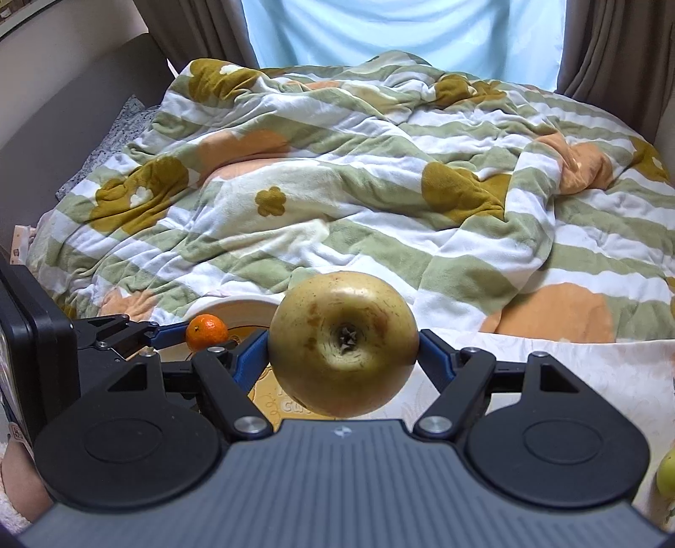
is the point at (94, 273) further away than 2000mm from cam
No.
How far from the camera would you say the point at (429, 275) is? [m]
0.457m.
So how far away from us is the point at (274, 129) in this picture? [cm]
69.1cm.
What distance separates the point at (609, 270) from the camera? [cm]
41.8cm.
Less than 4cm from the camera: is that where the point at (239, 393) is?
No.
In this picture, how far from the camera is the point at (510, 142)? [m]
0.632m.
